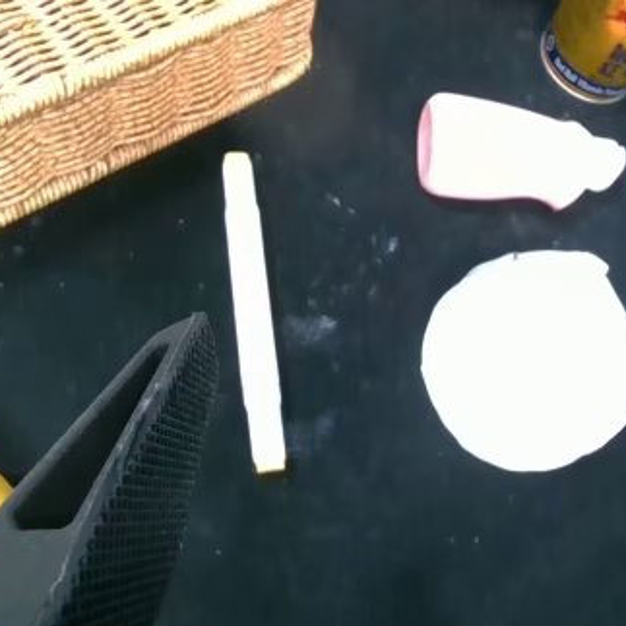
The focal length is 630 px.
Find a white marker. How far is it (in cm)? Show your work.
Position in the image: (249, 280)
Opposite edges: (235, 153), (269, 471)
Size in the image = √((269 − 235)² + (471 − 153)²) = 320 px
Real size ≈ 15.2 cm
Distance = focal length × real size ÷ size in the image = 630 × 15.2 ÷ 320 = 29.9 cm
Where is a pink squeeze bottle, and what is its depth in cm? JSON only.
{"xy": [499, 152], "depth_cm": 32.3}
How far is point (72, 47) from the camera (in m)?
0.295
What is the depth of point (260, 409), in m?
0.268
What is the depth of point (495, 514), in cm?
29.3
